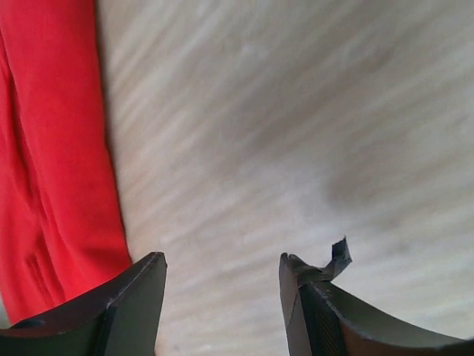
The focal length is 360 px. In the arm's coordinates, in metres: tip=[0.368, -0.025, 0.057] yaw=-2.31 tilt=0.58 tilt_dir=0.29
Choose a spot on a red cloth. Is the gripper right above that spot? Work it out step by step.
Red cloth: at (22, 177)
Going straight down, the gripper lands at: (264, 213)
Offset right in the picture ≈ -0.186 m
Offset up in the picture ≈ -0.022 m, after correcting for the viewing angle (in raw pixels, the point is above the landing spot)
Picture right, in the arm's axes = (cos(yaw), sin(yaw)) = (cos(-2.31), sin(-2.31)) = (-0.674, -0.739)
Picture up, in the arm's axes = (-sin(yaw), cos(yaw)) = (0.739, -0.674)
Move = offset right × picture right + offset up × picture up = -0.186 × (-0.674, -0.739) + (-0.022) × (0.739, -0.674) = (0.109, 0.152) m
Target = tip + move = (0.368, -0.025) + (0.109, 0.152) = (0.477, 0.127) m
Distance to move = √(0.109² + 0.152²) = 0.187 m
Lined up (within 0.02 m)? 0.187 ≥ 0.02, so no
